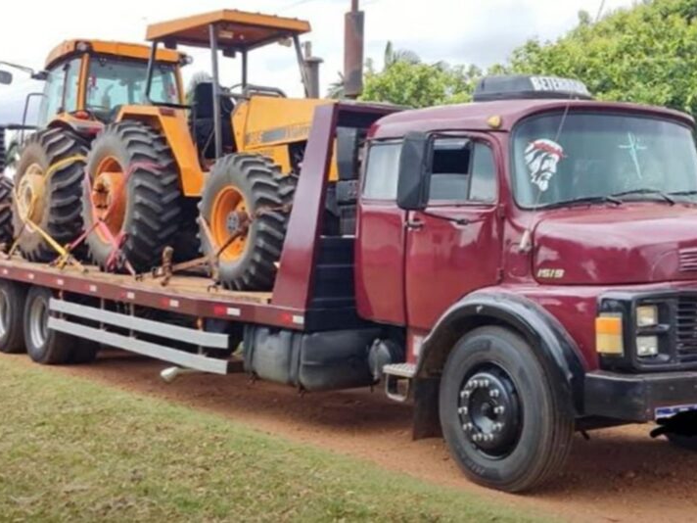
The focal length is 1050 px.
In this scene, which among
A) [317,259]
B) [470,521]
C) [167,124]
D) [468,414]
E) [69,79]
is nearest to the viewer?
[470,521]

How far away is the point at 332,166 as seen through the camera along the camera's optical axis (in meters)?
8.28

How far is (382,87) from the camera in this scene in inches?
711

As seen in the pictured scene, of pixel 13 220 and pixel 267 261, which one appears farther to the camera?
pixel 13 220

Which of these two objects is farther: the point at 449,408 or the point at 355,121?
the point at 355,121

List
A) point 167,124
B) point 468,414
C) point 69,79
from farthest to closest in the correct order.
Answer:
point 69,79 > point 167,124 > point 468,414

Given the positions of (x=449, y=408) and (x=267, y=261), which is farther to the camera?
(x=267, y=261)

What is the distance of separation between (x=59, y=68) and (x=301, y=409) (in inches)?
253

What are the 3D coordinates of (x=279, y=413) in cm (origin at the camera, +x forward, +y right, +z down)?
(912, -60, 132)

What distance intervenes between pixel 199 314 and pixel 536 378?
3.58 meters

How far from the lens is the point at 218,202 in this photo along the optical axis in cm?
919

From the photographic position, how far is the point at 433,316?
7.23 metres

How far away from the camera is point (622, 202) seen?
6.68 meters

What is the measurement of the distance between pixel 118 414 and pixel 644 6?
16.3 m

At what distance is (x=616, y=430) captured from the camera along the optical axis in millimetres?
8396

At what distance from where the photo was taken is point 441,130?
7.17m

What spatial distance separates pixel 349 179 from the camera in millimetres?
8333

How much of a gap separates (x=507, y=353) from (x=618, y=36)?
8.81 meters

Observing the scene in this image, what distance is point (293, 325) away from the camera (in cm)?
799

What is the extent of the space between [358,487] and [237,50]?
5744mm

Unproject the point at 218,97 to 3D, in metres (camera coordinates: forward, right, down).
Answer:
(10.04, -1.23, -1.56)

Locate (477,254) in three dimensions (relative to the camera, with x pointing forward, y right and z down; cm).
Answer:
(683, 84, -5)

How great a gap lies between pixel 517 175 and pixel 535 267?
634 mm
